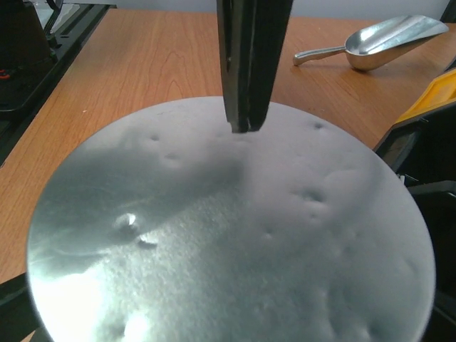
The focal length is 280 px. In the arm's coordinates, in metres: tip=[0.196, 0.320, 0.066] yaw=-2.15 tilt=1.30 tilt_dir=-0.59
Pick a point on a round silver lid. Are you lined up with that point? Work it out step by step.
Round silver lid: pixel (179, 228)
Going straight down, the gripper lands at: (231, 269)
Gap right in the picture ≈ -0.013 m
Gap up in the picture ≈ -0.015 m, after correcting for the viewing angle (in raw pixels, the point is above the landing spot)
Picture right, in the arm's axes = (cos(yaw), sin(yaw)) = (cos(-2.15), sin(-2.15)) = (-0.547, -0.837)
Picture up, in the arm's axes = (-sin(yaw), cos(yaw)) = (0.837, -0.547)
Move = gap right · picture right + gap up · picture up = -0.013 · (-0.547, -0.837) + (-0.015) · (0.837, -0.547) = (-0.005, 0.019) m
New position = tip + move = (0.196, 0.320) + (-0.005, 0.019) = (0.191, 0.339) m
Length of the move = √((-0.005)² + 0.019²) = 0.01965 m
Lined up (within 0.02 m)? 0.01965 < 0.02, so yes
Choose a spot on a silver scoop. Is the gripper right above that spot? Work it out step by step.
Silver scoop: pixel (377, 44)
Going straight down, the gripper lands at: (231, 269)
Gap right in the picture ≈ 0.182 m
Gap up in the picture ≈ 0.321 m
Picture right, in the arm's axes = (cos(yaw), sin(yaw)) = (cos(-2.15), sin(-2.15)) = (-0.547, -0.837)
Picture up, in the arm's axes = (-sin(yaw), cos(yaw)) = (0.837, -0.547)
Move = gap right · picture right + gap up · picture up = 0.182 · (-0.547, -0.837) + 0.321 · (0.837, -0.547) = (0.169, -0.328) m
New position = tip + move = (0.196, 0.320) + (0.169, -0.328) = (0.365, -0.008) m
Length of the move = √(0.169² + (-0.328)²) = 0.369 m
Lined up (within 0.02 m)? 0.369 ≥ 0.02, so no
